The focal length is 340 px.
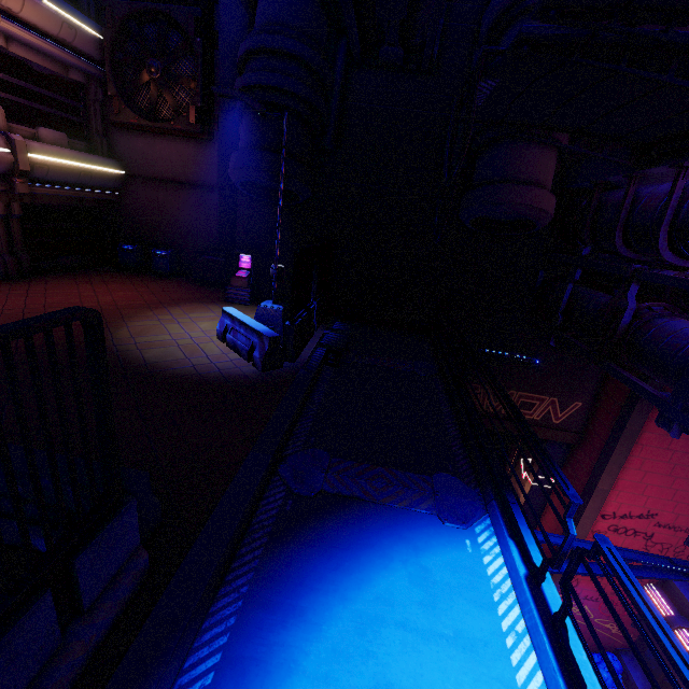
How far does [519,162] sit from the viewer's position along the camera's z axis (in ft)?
30.7

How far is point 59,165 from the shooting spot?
41.2 feet

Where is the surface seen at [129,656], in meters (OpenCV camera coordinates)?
(-1.78, 2.58, 2.86)

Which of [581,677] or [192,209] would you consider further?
[192,209]

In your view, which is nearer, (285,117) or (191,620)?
(191,620)

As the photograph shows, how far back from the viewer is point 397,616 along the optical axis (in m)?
3.56

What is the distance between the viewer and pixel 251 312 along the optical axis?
12.4m

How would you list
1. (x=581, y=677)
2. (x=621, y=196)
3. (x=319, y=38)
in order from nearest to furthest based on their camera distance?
(x=581, y=677), (x=621, y=196), (x=319, y=38)

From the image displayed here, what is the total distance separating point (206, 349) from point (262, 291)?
5.49m

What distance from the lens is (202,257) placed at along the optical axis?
1491 cm

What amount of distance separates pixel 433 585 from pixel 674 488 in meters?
13.6

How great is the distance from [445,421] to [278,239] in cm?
626

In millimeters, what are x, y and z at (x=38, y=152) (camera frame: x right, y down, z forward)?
(-10488, -6580, 11797)

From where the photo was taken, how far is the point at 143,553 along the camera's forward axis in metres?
3.38

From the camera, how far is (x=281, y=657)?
3.11m

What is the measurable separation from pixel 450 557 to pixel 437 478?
138 centimetres

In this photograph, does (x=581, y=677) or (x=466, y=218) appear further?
(x=466, y=218)

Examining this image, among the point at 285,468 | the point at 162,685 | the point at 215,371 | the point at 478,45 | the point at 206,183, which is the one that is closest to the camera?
the point at 162,685

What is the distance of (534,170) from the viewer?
9359 mm

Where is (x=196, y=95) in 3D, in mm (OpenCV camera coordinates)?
(-5787, -9744, 13469)

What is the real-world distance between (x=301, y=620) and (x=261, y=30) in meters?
13.1

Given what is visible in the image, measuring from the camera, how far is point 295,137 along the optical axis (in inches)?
399

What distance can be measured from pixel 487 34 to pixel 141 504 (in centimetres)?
1441
